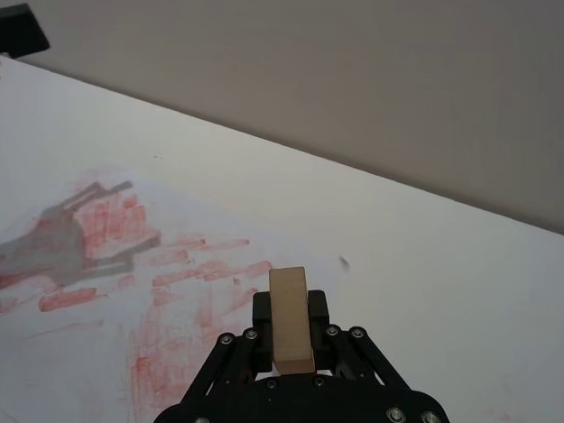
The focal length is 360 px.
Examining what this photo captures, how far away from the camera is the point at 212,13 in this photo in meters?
0.309

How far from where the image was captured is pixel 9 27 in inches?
6.04

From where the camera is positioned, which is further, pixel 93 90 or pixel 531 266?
pixel 93 90

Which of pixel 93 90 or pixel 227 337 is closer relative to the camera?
pixel 227 337

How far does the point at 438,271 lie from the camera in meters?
0.269

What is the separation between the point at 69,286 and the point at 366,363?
0.762ft

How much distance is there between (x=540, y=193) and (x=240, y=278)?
0.246m

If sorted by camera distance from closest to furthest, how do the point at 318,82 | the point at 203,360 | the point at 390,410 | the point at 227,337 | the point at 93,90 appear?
the point at 390,410
the point at 227,337
the point at 203,360
the point at 318,82
the point at 93,90

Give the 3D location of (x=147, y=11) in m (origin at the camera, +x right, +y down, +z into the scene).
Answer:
(-0.131, -0.195, 0.341)

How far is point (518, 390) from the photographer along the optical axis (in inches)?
8.67

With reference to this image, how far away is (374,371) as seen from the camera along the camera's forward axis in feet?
0.407

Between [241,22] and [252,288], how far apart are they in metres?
0.223

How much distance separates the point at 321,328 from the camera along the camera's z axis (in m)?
0.149

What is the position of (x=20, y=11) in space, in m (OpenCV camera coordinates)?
(-0.112, -0.086, 0.150)

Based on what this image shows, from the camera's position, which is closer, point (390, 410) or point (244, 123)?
point (390, 410)

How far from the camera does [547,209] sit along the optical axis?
0.285 metres

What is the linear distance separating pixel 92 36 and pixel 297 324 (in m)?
0.410

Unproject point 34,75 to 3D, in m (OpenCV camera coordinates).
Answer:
(-0.315, -0.174, 0.447)

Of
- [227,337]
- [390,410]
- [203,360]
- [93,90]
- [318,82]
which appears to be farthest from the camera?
[93,90]

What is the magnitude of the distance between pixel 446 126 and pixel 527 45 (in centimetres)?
7.4

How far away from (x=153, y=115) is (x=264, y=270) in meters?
0.235

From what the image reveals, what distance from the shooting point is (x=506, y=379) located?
0.736 feet

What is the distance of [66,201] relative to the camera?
31.5cm
